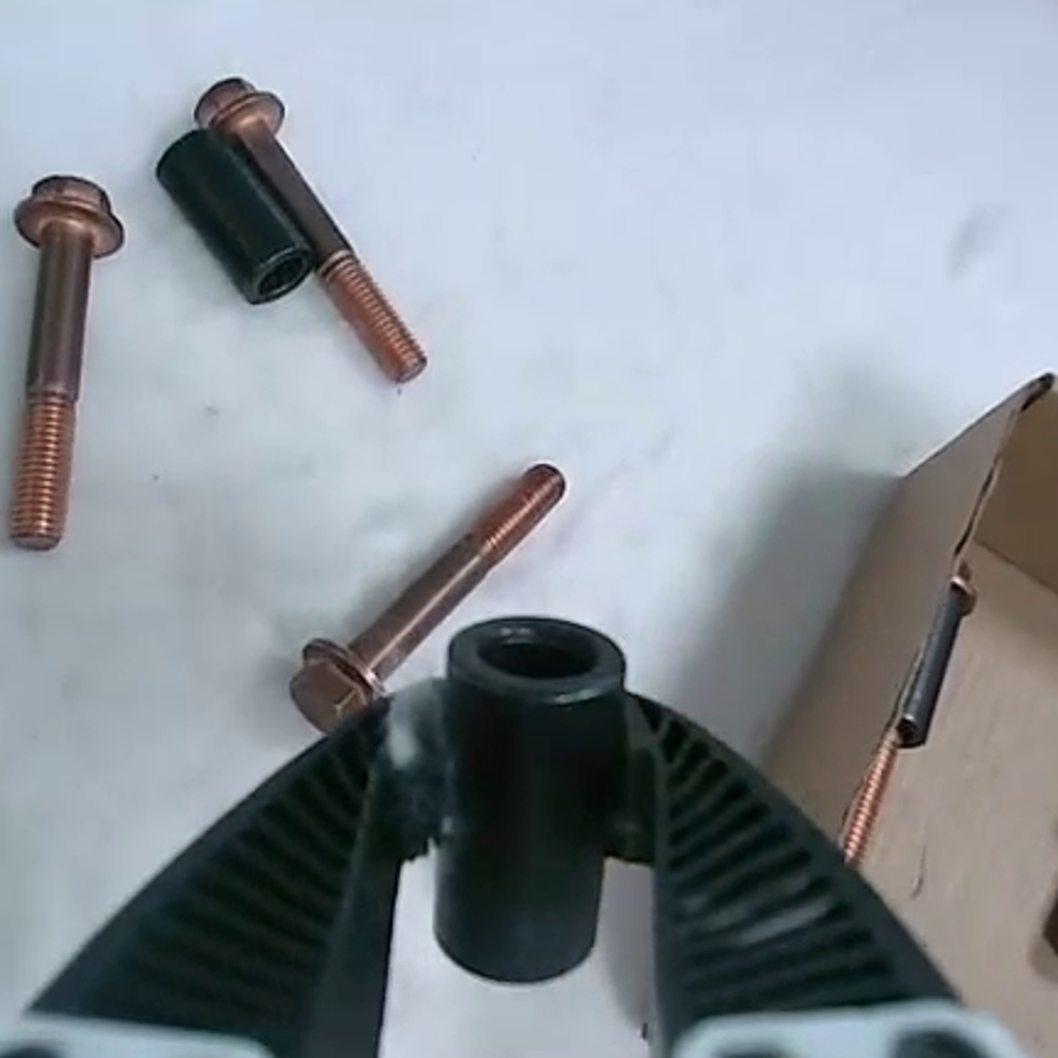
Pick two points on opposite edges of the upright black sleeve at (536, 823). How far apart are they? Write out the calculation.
True size ≈ 4.1 cm
Endpoints: (531, 983), (544, 620)
Size in the image = √((544 − 531)² + (983 − 620)²) = 363 px
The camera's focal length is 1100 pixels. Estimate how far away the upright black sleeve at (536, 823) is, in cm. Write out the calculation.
Depth = focal length × true size / size in the image = 1100 × 4.1 / 363 = 12.4 cm
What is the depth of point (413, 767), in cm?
11.7
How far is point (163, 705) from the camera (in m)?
0.20
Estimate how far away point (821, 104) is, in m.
0.34
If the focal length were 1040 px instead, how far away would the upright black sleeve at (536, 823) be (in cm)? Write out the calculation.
Depth = focal length × true size / size in the image = 1040 × 4.1 / 363 = 11.7 cm
